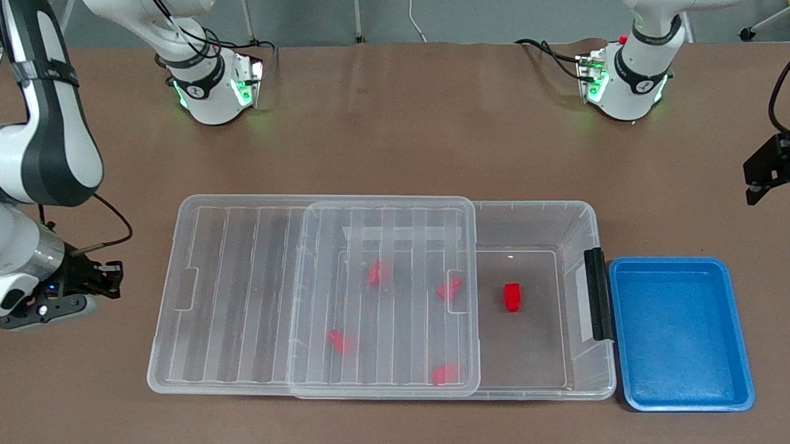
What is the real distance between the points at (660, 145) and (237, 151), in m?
1.068
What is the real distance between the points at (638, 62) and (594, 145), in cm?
21.1
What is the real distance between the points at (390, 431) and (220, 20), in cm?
239.3
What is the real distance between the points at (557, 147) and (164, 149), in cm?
99.8
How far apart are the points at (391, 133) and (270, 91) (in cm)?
35.8
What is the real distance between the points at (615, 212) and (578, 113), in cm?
29.4
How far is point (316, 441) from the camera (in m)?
1.025
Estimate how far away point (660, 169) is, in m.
1.237
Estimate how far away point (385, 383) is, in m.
0.877
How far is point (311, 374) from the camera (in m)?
0.879
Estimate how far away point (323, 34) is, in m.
2.495
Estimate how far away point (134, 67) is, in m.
1.367
